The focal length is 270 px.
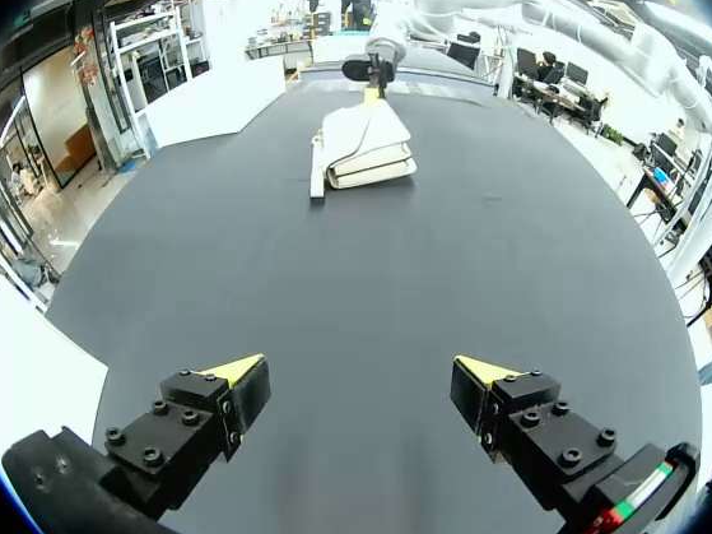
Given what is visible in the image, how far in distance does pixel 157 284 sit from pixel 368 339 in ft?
0.957

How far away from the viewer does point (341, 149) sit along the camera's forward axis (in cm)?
38.1

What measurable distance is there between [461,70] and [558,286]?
1.588 meters

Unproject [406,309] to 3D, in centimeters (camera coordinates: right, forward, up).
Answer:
(5.3, 27.8, -4.4)

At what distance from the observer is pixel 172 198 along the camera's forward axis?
1.379 feet

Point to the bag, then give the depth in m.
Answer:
(367, 144), 0.373 m

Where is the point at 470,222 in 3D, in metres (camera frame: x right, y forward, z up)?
(0.165, 0.361, 0.064)

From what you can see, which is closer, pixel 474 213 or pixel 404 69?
pixel 474 213

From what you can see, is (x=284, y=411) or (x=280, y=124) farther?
(x=280, y=124)

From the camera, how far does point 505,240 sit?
0.340 m

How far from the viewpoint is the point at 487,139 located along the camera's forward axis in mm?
553

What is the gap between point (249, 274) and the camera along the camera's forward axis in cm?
30.7

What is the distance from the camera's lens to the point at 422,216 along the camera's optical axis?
14.48 inches

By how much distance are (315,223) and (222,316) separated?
0.172 metres

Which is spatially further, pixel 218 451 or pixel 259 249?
pixel 259 249

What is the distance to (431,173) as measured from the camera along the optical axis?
0.437 meters

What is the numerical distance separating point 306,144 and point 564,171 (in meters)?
0.626

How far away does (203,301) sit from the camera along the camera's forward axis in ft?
0.928
